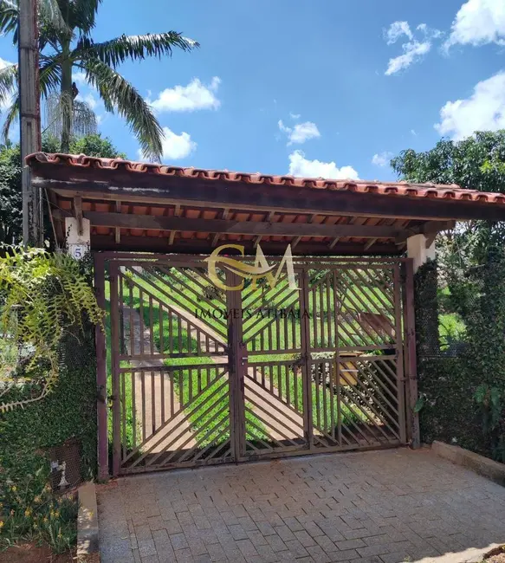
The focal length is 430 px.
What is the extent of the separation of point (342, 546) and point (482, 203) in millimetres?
3457

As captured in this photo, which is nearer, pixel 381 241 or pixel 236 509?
pixel 236 509

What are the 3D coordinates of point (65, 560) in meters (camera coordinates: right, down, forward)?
(-1.35, 2.02, 3.13)

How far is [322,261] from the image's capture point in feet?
18.2

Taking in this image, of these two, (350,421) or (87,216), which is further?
(350,421)

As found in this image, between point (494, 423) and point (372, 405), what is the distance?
156 centimetres

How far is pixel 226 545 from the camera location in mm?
3359

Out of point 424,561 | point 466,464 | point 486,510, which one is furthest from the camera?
point 466,464

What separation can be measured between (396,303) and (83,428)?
3999 mm

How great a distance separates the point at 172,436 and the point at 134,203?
3646mm

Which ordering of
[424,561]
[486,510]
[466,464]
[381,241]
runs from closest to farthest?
1. [424,561]
2. [486,510]
3. [466,464]
4. [381,241]

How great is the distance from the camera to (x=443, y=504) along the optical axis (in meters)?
4.01

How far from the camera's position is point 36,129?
16.0 ft

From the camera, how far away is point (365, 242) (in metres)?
5.94

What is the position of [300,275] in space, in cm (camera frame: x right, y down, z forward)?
(59, -8, 536)

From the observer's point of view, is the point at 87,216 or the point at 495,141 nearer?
the point at 87,216

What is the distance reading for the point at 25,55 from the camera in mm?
4855

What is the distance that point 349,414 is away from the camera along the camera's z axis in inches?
262

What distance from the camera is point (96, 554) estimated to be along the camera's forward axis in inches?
120

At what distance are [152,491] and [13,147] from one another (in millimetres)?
16427

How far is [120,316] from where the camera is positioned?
4.82 meters

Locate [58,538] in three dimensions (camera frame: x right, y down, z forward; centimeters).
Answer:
(-145, 192, 324)

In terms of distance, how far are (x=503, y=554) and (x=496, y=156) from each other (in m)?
11.1
